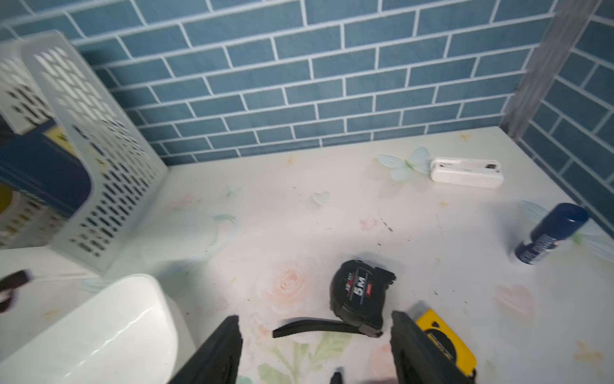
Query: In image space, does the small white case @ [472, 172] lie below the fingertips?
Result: No.
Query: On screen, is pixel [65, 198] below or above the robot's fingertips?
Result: In the photo, pixel [65, 198] is above the robot's fingertips.
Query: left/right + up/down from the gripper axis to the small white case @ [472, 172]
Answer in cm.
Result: In the gripper's frame, pointing the fingers straight at the small white case @ [472, 172] calls for a shift of 26.9 centimeters to the right and 3.7 centimeters down.
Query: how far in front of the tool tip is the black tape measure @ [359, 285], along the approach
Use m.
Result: Approx. 0.126 meters.
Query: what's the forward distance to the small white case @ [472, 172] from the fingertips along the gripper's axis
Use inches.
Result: Around 11.2 inches forward.
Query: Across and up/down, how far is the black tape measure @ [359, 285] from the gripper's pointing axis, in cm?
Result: The in-plane displacement from the gripper axis to the black tape measure @ [359, 285] amounts to 5.7 centimeters to the right and 11.4 centimeters down.
